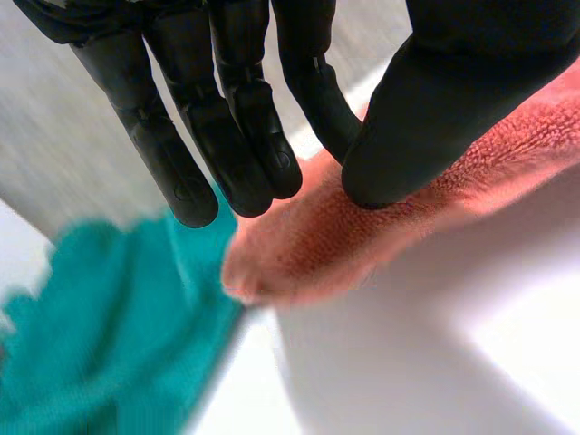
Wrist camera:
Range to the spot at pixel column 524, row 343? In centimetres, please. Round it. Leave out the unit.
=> 16
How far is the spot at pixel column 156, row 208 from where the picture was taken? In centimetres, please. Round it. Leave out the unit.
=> 63
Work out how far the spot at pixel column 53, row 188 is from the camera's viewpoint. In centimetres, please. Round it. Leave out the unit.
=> 57
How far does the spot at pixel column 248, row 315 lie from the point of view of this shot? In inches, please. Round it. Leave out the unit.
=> 11
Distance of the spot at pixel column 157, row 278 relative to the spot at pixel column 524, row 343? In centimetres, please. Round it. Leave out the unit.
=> 27
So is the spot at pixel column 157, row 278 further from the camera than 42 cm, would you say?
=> nope
